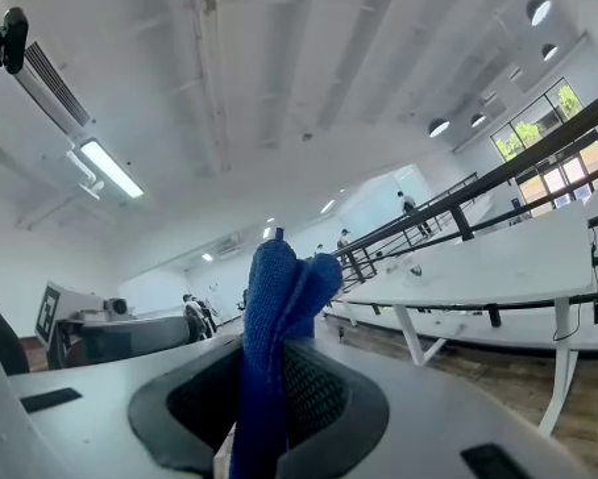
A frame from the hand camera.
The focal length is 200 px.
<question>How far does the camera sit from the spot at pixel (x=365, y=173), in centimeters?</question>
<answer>around 475.0 centimeters</answer>
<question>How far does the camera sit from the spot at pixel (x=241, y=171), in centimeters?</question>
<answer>around 390.6 centimeters</answer>
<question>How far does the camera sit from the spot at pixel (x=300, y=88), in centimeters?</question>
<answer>around 299.5 centimeters</answer>
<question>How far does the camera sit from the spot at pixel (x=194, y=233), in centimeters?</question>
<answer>around 346.1 centimeters</answer>
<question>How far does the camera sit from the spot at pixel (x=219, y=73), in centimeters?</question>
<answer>around 188.3 centimeters</answer>
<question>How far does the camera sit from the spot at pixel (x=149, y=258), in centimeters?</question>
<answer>around 312.8 centimeters</answer>
